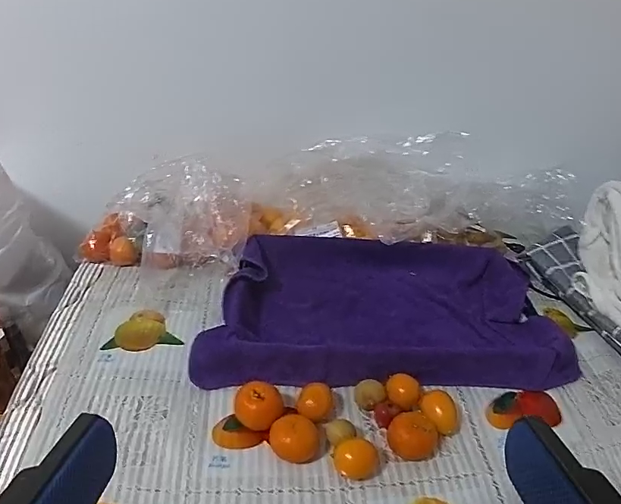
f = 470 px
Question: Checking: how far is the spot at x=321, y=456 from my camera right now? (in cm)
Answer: 34.8cm

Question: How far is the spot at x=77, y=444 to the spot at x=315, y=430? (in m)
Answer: 0.281m

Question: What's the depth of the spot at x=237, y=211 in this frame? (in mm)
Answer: 582mm

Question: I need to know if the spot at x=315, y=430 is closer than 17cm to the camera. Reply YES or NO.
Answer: NO

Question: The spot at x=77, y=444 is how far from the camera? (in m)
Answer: 0.087m

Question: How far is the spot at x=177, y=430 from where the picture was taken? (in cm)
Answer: 35.9cm

